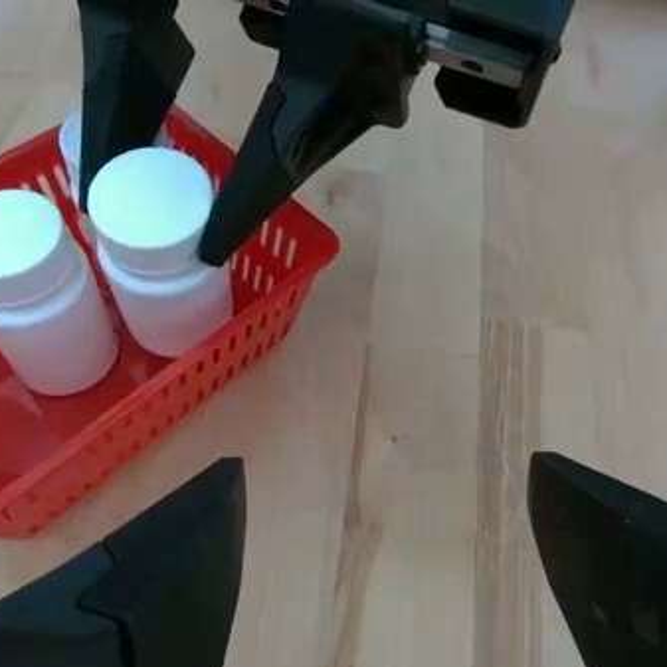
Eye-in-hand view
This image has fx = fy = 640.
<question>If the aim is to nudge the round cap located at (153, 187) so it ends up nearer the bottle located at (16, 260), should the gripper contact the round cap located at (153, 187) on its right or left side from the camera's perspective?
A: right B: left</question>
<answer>A</answer>
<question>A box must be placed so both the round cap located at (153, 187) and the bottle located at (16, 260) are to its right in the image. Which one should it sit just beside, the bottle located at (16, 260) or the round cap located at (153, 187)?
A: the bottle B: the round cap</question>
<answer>A</answer>
